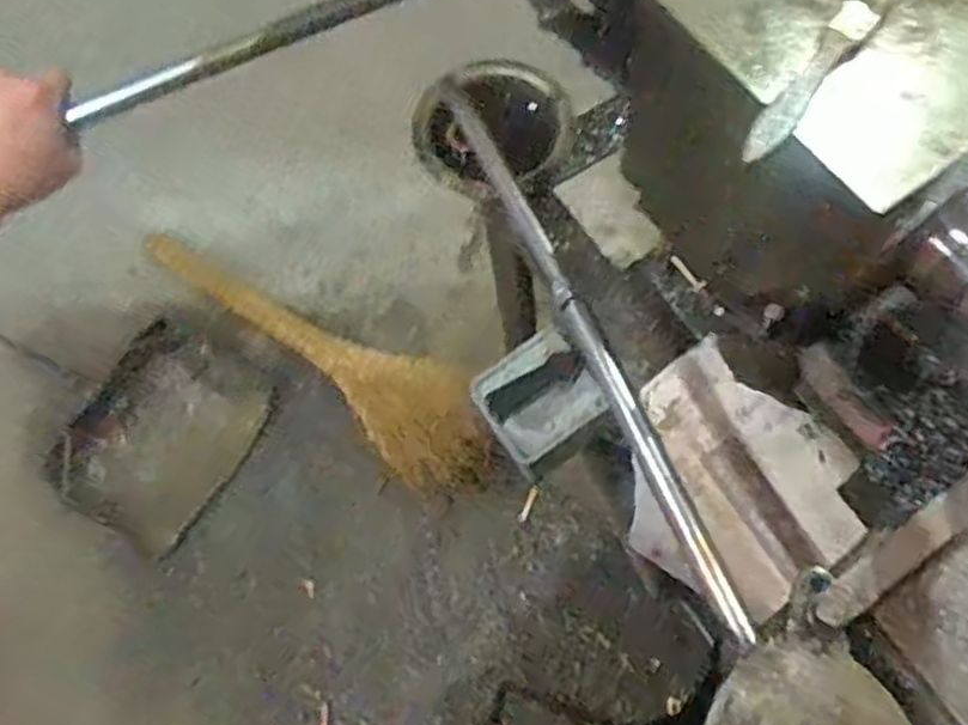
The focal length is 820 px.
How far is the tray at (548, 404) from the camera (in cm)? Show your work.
Edge pixels: (503, 356), (573, 453)
True size ~ 10.1 cm
Size in pixels = sqrt((573 - 503)**2 + (453 - 356)**2) = 120 px
Depth = focal length * true size / size in pixels = 820 * 10.1 / 120 = 69.0 cm
